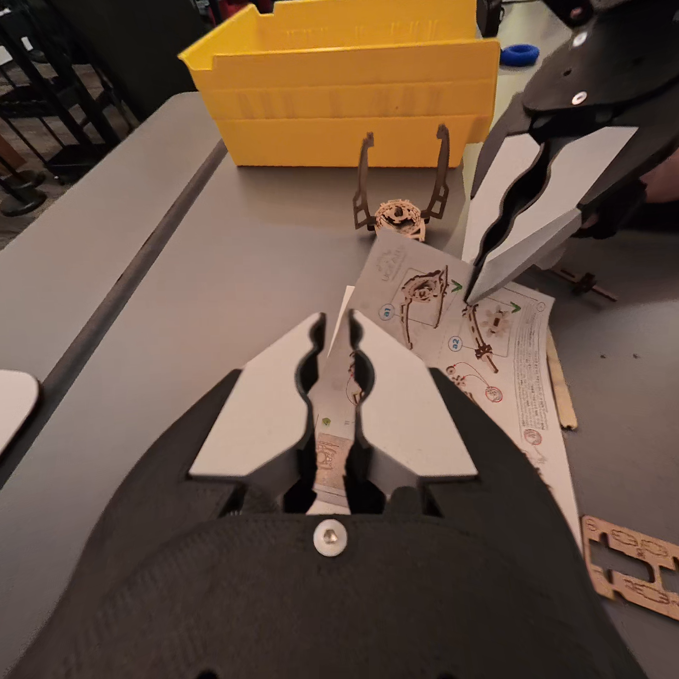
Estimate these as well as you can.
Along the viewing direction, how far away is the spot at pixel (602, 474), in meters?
Approx. 0.149 m.
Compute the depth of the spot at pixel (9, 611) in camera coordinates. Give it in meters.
Approx. 0.136 m.
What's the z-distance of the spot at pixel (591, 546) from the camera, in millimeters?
Approx. 134 mm.
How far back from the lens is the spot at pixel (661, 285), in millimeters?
Approx. 211 mm.
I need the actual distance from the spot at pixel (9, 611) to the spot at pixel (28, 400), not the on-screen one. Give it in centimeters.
Approx. 11.8 cm.
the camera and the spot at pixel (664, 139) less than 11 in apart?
Yep.
